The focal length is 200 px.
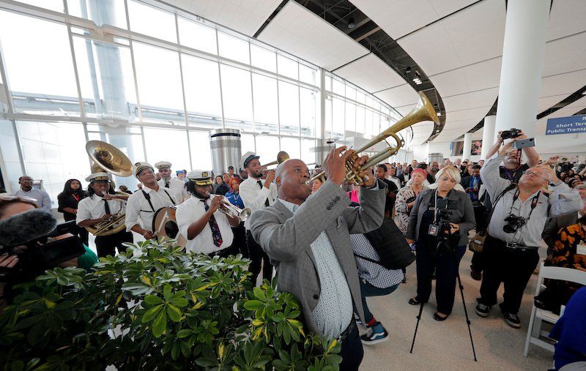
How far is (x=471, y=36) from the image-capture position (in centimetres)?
664

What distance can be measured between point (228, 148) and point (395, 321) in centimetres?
751

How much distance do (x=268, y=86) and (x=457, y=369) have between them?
1072 cm

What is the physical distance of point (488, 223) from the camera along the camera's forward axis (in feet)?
8.86

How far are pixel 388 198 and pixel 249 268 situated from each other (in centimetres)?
285

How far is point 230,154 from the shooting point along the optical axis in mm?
8203

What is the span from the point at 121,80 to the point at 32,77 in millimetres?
1935

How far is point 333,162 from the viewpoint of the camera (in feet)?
3.60

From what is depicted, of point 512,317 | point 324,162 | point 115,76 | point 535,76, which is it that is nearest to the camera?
point 324,162

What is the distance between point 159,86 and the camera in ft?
23.6

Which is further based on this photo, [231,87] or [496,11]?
[231,87]

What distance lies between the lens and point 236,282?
1046 mm

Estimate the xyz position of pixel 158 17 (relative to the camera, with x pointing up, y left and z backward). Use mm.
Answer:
(5787, 4617, -6988)

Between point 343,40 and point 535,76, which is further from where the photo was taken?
point 343,40

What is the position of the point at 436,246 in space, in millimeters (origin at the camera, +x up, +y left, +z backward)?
(-676, -1582, -2236)

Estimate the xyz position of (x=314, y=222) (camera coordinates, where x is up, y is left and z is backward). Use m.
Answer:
(-0.17, -0.10, -0.95)

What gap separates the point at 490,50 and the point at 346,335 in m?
10.6

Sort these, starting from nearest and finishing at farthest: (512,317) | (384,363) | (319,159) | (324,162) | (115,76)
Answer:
(324,162) → (384,363) → (512,317) → (115,76) → (319,159)

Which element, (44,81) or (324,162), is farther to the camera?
(44,81)

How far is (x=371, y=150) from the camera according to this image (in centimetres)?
278

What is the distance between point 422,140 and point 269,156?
69.4ft

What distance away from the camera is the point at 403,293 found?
297 cm

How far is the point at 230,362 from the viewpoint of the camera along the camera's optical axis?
2.51ft
